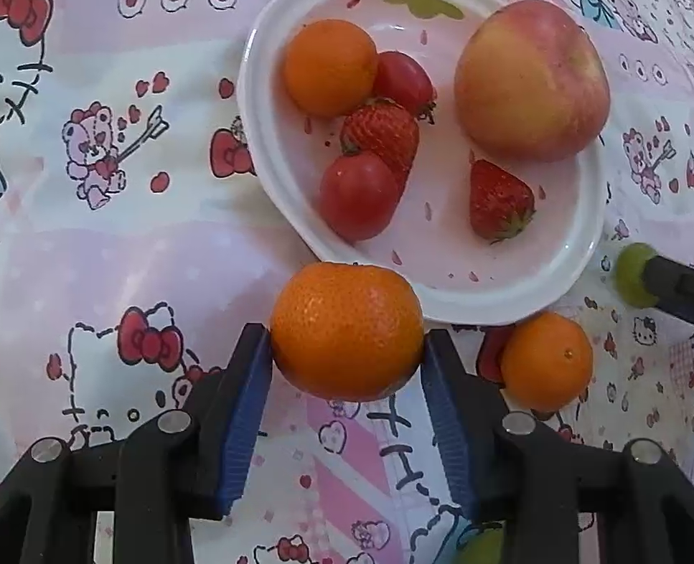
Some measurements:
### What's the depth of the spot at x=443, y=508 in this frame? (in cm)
It's roughly 16.1 cm from the lens.

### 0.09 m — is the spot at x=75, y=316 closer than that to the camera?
no

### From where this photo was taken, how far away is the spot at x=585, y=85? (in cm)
Close to 16.5 cm.

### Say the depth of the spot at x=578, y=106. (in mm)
That's 163 mm.

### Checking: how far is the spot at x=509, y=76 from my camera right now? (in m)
0.165 m from the camera.

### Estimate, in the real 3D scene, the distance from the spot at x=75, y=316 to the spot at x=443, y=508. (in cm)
15.7 cm

